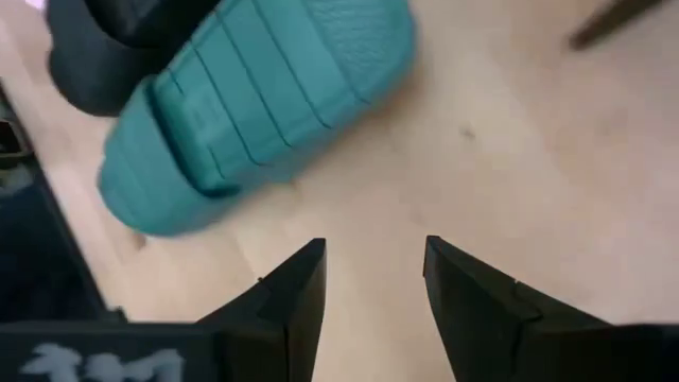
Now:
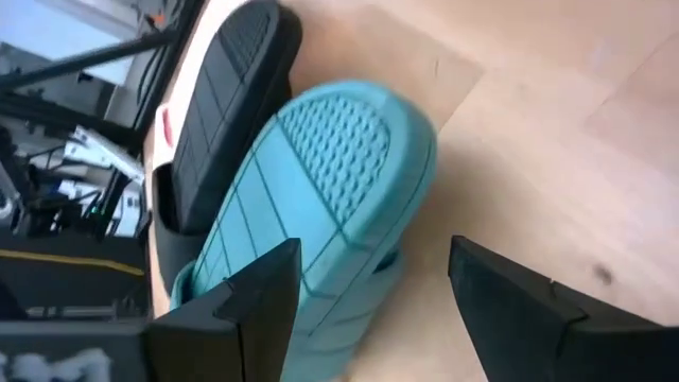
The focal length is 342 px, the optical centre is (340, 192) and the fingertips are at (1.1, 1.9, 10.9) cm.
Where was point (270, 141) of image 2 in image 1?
out of view
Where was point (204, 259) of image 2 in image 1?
[173, 77]
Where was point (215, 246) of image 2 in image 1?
[194, 69]
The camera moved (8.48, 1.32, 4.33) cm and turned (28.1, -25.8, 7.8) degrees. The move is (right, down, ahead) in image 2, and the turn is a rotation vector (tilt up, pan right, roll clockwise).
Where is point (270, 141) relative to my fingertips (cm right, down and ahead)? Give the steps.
Same point in image 1: out of view, so can't triangulate
Estimated depth ≈ 17.6 cm
Right of the camera = (x - centre x) · depth / focal length = (270 - 340) · 17.6 / 342 = -3.6 cm
Down from the camera = (y - centre y) · depth / focal length = (141 - 192) · 17.6 / 342 = -2.6 cm
Offset = (right, down, depth) - fingertips = (-3.6, -2.6, 17.6) - (1.1, 1.9, 10.9) = (-4.7, -4.5, 6.7) cm
If I closed now, would that point be between the fingertips? no
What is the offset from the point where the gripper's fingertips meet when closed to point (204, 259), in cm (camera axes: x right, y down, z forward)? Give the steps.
Same point in image 1: (173, 77)
Lens distortion: small
With the camera's turn undone = (173, 77) rotated by (-28.1, 25.8, -7.8) degrees = (342, 265)
Parallax in x = 342 - 204 = 138 px
Pixels from centre = 342 - 340 = 2 px
Depth = (focal length · move right - pixels from centre · move ahead) / parallax = (342 · 8.48 - 2 · 4.33) / 138 = (2900.16 - 8.66) / 138 = 2891.5 / 138 = 21.0 cm
Right of the camera = (x - centre x) · depth / focal length = (204 - 340) · 21.0 / 342 = -8.4 cm
Down from the camera = (y - centre y) · depth / focal length = (259 - 192) · 21.0 / 342 = 4.1 cm
Offset = (right, down, depth) - fingertips = (-8.4, 4.1, 21.0) - (1.1, 1.9, 10.9) = (-9.5, 2.2, 10.1) cm
If I closed now, would that point be between the fingertips? no
